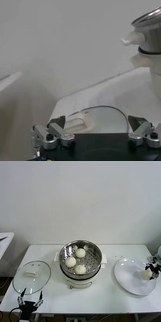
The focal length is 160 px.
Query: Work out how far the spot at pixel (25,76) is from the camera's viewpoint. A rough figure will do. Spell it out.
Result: thirty inches
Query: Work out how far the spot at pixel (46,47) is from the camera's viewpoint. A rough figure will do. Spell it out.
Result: twenty-eight inches
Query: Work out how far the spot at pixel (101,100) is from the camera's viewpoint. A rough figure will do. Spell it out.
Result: twenty-three inches
